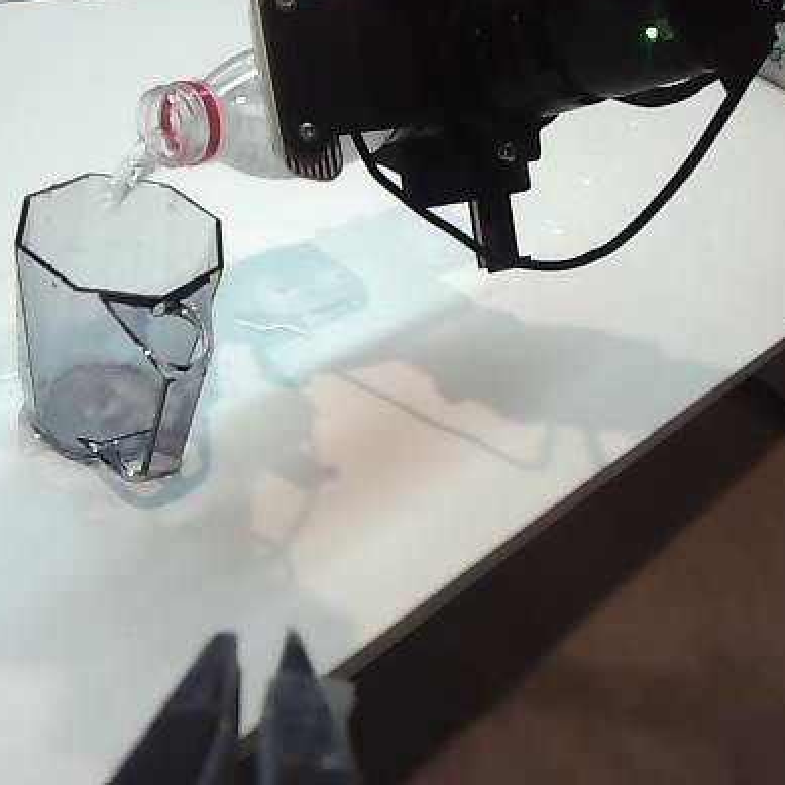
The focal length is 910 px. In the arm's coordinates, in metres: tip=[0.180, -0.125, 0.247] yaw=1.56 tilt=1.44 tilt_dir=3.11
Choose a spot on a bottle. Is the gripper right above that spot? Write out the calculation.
Bottle: pixel (194, 120)
Going straight down, the gripper lands: below the picture
Offset right in the picture ≈ -0.040 m
Offset up in the picture ≈ 0.267 m
Picture right, in the arm's axes = (cos(yaw), sin(yaw)) = (cos(1.56), sin(1.56)) = (0.011, 1.000)
Picture up, in the arm's axes = (-sin(yaw), cos(yaw)) = (-1.000, 0.011)
Move = offset right × picture right + offset up × picture up = -0.040 × (0.011, 1.000) + 0.267 × (-1.000, 0.011) = (-0.267, -0.037) m
New position = tip + move = (0.180, -0.125) + (-0.267, -0.037) = (-0.087, -0.162) m
Distance to move = √((-0.267)² + (-0.037)²) = 0.270 m
Lined up (within 0.02 m)? 0.270 ≥ 0.02, so no
